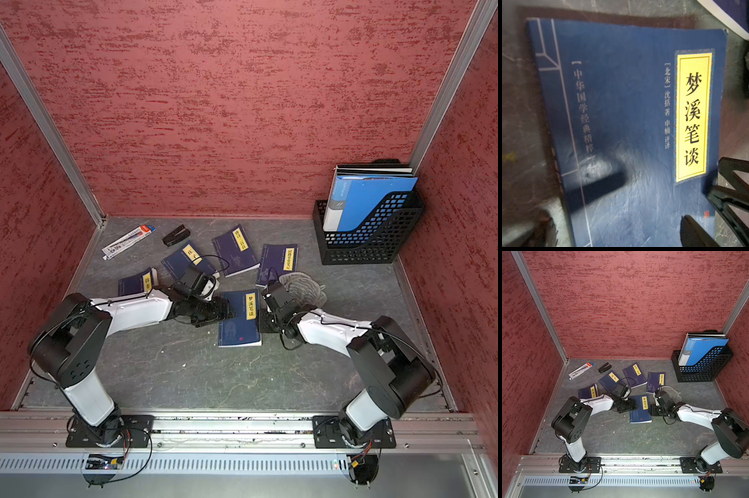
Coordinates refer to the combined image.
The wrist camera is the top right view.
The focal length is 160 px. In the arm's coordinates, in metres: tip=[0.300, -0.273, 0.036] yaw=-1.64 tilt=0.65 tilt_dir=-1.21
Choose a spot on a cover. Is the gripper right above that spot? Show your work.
Cover: pixel (626, 113)
Spot straight below the gripper: (606, 211)
Gap right in the image ≈ 0.014 m
Gap up in the image ≈ 0.058 m
Image right, in the arm's axes = (cos(yaw), sin(yaw)) = (cos(-1.64), sin(-1.64)) = (-0.069, -0.998)
Image up, in the arm's axes = (-sin(yaw), cos(yaw)) = (0.998, -0.069)
Move = gap right × image right + gap up × image up = 0.014 × (-0.069, -0.998) + 0.058 × (0.998, -0.069) = (0.057, -0.018) m
New position = tip + move = (0.300, -0.273) + (0.057, -0.018) = (0.357, -0.291) m
Distance to move = √(0.057² + (-0.018)²) = 0.060 m
Lined up (within 0.02 m)? 0.060 ≥ 0.02, so no
